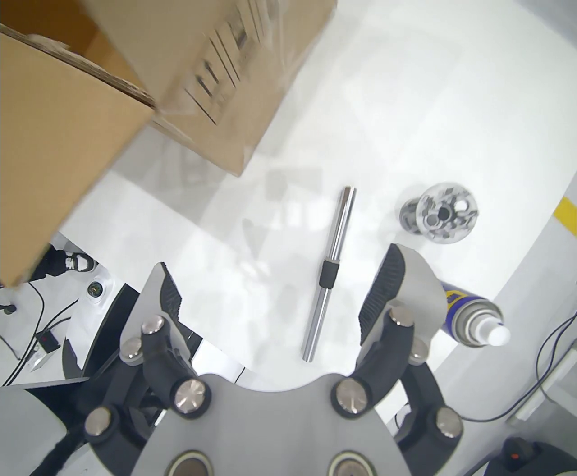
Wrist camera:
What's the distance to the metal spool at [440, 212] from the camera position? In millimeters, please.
about 206 mm
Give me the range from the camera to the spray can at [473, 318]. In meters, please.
about 0.169 m
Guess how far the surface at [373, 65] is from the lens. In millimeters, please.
about 248 mm
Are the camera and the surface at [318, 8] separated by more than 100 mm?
yes
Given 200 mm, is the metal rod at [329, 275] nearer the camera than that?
no
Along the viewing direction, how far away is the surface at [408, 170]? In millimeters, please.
about 256 mm
